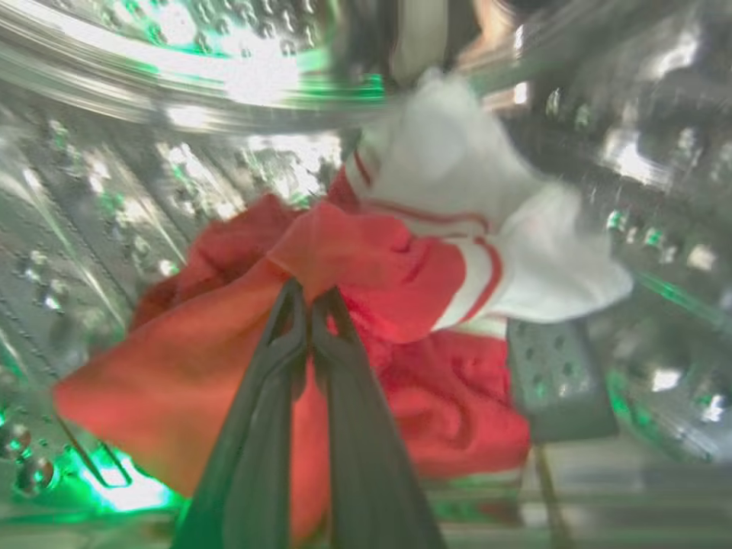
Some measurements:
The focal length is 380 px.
camera range to point column 437, row 54 ... 10.0 inches
point column 393, row 47 depth (from camera) ... 9.9 inches
camera depth of point column 412, row 47 ... 9.8 inches
range to point column 473, row 27 ... 9.8 inches
real distance point column 473, row 27 to point column 437, row 54 ... 1.1 inches
point column 354, row 46 depth ... 9.9 inches
